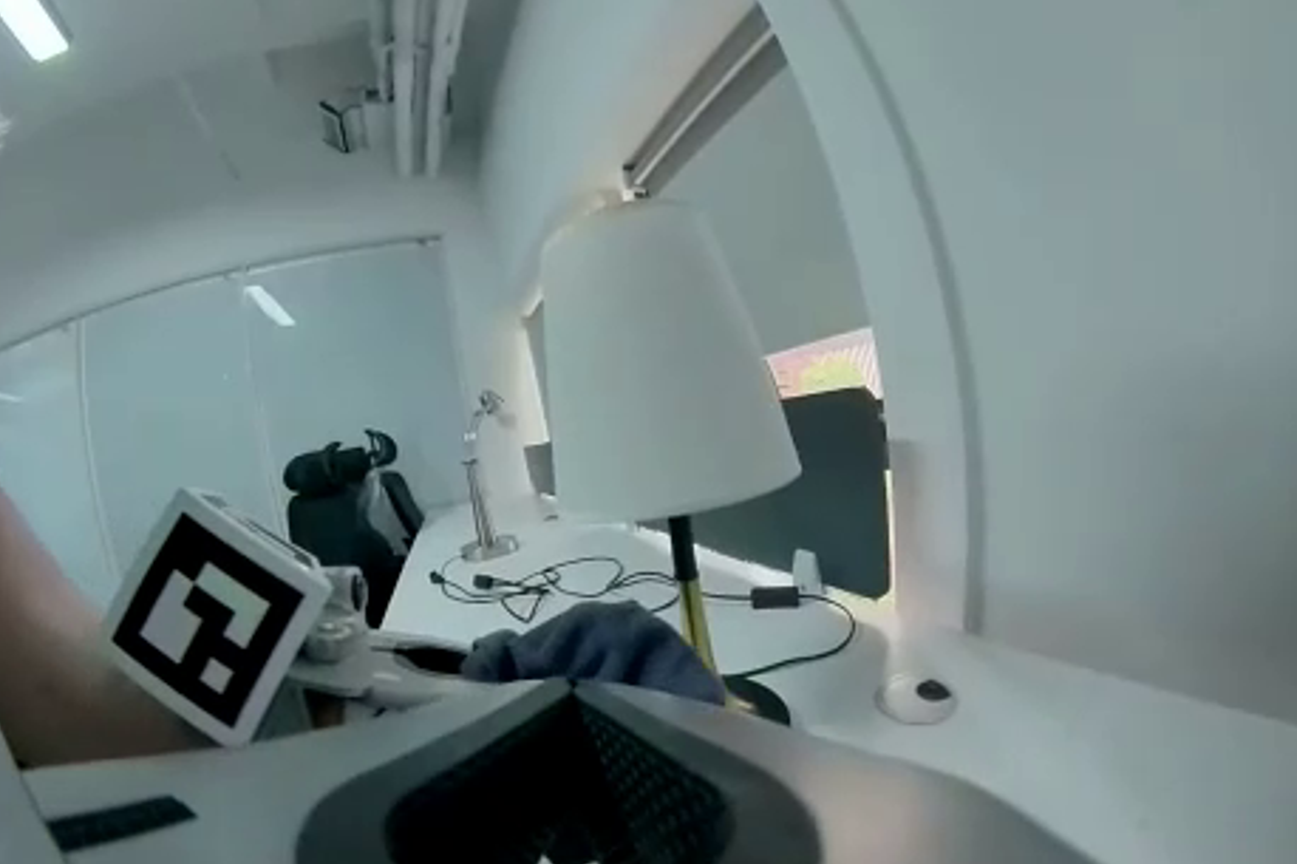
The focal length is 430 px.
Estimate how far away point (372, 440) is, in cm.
182.0
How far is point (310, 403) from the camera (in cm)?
204.2
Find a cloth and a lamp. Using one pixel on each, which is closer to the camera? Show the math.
Cloth: pixel (598, 650), depth ≈ 17.7 cm
Lamp: pixel (661, 372), depth ≈ 21.2 cm
Comparison: 17.7 < 21.2
Closer to the camera: cloth
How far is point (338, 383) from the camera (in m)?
2.089
